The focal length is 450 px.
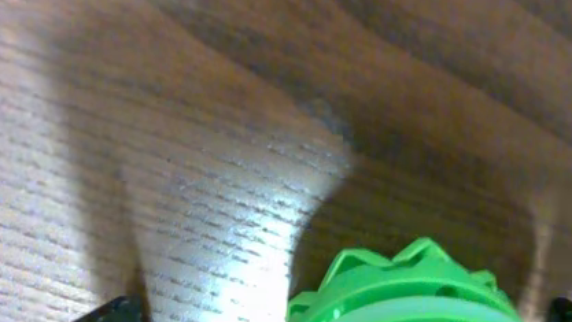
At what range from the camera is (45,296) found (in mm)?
100

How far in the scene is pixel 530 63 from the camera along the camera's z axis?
3.02 inches

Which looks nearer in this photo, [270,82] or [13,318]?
[270,82]

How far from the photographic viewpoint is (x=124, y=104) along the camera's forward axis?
84 mm

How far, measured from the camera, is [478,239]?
0.295 ft

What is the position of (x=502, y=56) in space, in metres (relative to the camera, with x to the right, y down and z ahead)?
(0.039, -0.019, 0.077)

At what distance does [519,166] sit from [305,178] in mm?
43

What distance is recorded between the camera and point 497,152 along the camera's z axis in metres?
0.083

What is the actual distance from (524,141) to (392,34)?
3.4 cm

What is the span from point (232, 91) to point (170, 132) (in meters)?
0.014

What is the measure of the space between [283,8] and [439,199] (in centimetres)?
4.7

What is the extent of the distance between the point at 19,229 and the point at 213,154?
0.043 metres

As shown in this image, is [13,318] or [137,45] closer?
[137,45]

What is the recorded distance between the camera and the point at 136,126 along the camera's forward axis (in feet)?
0.282

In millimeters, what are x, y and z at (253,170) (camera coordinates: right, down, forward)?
(-6, 2, 88)

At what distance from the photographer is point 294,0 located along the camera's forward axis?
76 millimetres

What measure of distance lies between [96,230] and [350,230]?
2.02 inches

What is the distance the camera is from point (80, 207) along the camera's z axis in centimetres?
9.3

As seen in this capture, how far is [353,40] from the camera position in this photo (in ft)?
0.255

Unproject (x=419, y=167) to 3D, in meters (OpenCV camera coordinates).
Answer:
(0.026, 0.001, 0.085)
